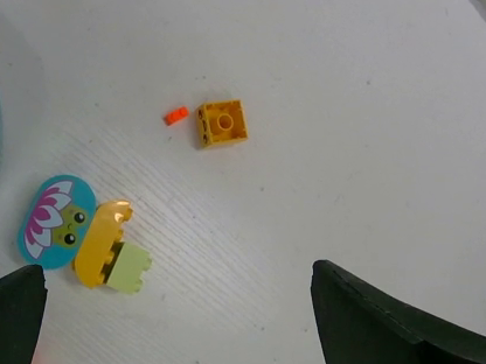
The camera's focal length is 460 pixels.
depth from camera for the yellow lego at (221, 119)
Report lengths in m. Roughly 0.356 m.
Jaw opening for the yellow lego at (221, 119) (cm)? Maybe 3.6 cm.
